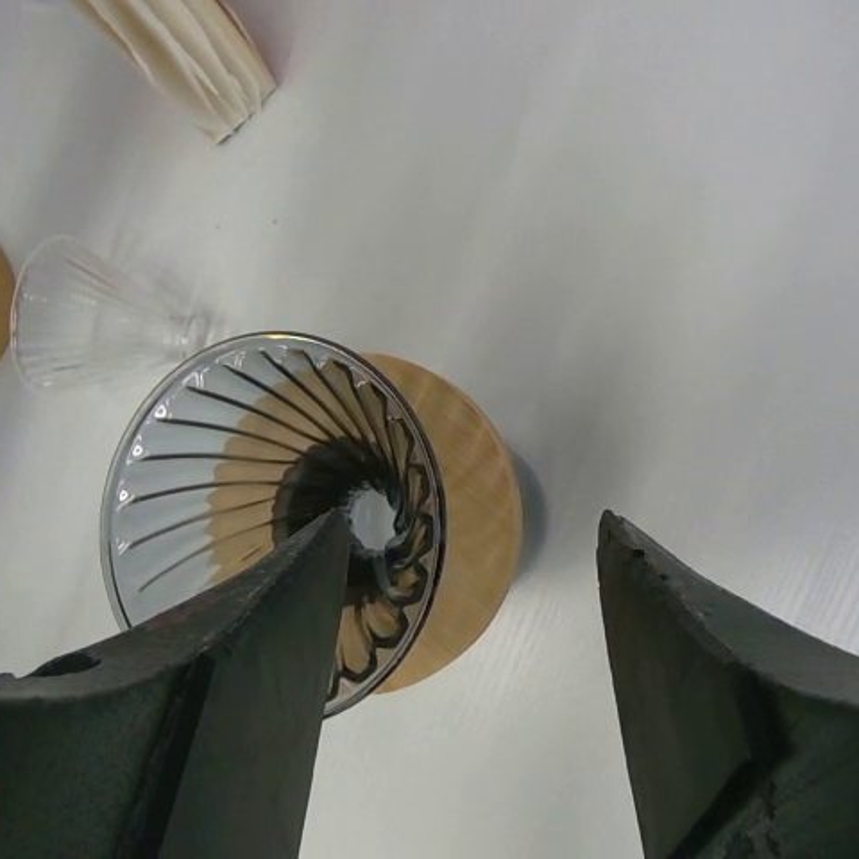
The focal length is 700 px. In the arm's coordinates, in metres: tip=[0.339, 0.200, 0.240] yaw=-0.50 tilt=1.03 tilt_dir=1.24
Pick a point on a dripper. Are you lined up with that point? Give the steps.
Dripper: at (258, 484)
Going straight down, the gripper lands at: (593, 530)
Offset right in the image ~ -0.101 m
Offset up in the image ~ 0.016 m
Image right, in the arm's axes = (cos(yaw), sin(yaw)) = (cos(-0.50), sin(-0.50)) = (0.878, -0.479)
Image up, in the arm's axes = (-sin(yaw), cos(yaw)) = (0.479, 0.878)
Move = offset right * image right + offset up * image up = -0.101 * (0.878, -0.479) + 0.016 * (0.479, 0.878) = (-0.081, 0.062) m
Target = tip + move = (0.339, 0.200) + (-0.081, 0.062) = (0.258, 0.262) m
Distance to move = sqrt((-0.081)**2 + 0.062**2) = 0.102 m
Lined up (within 0.02 m)? 0.102 >= 0.02, so no
